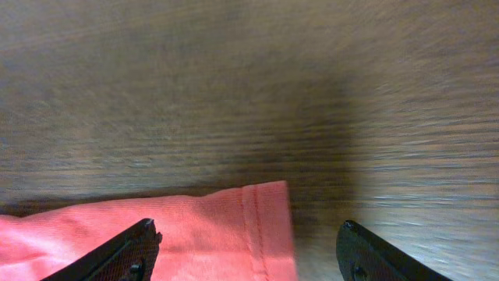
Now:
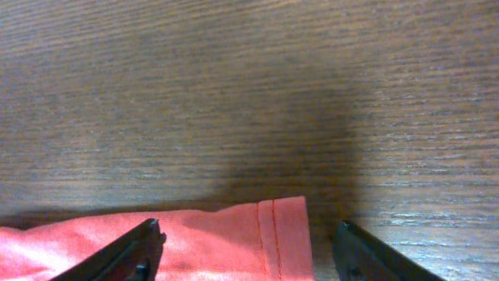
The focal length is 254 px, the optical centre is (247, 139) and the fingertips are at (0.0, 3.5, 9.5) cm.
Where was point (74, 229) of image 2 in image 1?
[69, 215]
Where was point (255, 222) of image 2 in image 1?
[239, 205]
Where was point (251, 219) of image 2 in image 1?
[235, 203]
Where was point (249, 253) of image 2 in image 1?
[234, 234]
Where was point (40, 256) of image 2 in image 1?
[38, 242]
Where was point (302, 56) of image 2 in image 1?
[292, 49]
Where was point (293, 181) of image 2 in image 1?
[277, 167]
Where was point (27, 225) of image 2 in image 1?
[25, 213]
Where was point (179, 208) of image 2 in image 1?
[169, 194]
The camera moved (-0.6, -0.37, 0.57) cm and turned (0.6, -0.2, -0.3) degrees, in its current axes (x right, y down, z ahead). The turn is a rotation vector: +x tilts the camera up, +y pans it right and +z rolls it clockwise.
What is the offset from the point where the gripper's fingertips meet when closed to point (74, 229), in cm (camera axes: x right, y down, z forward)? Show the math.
Match in image 1: (69, 215)
Lens distortion: small
With the camera's turn undone = (69, 215) rotated by (-0.6, 0.2, 0.3) degrees = (69, 217)
Disparity in y = 217 - 229 = -12 px
Pixels from centre = 217 - 139 = 78 px
Depth = (focal length · move down - pixels from centre · move ahead) / disparity = (254 · (-0.37) - 78 · 0.57) / (-12) = (-93.98 - 44.46) / (-12) = -138.44 / (-12) = 11.5 cm
Right of the camera = (x - centre x) · depth / focal length = (74 - 247) · 11.5 / 254 = -7.8 cm
Down from the camera = (y - centre y) · depth / focal length = (229 - 139) · 11.5 / 254 = 4.1 cm
From the fingertips = (right, down, depth) - fingertips = (-7.8, 4.1, 11.5) - (0.0, 3.5, 9.5) = (-7.8, 0.6, 2.0) cm
Would the fingertips close on that exact spot? no
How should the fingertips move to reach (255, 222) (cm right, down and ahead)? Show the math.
Match in image 1: (239, 205)
Lens distortion: small
With the camera's turn undone = (239, 205) rotated by (-0.6, 0.2, 0.3) degrees = (240, 208)
Disparity in x = 240 - 255 = -15 px
Pixels from centre = 240 - 247 = -7 px
Depth = (focal length · move right - pixels from centre · move ahead) / disparity = (254 · (-0.6) - (-7) · 0.57) / (-15) = (-152.4 - (-3.99)) / (-15) = -148.41 / (-15) = 9.9 cm
Right of the camera = (x - centre x) · depth / focal length = (255 - 247) · 9.9 / 254 = 0.3 cm
Down from the camera = (y - centre y) · depth / focal length = (222 - 139) · 9.9 / 254 = 3.2 cm
From the fingertips = (right, down, depth) - fingertips = (0.3, 3.2, 9.9) - (0.0, 3.5, 9.5) = (0.3, -0.3, 0.4) cm
Would the fingertips close on that exact spot? yes
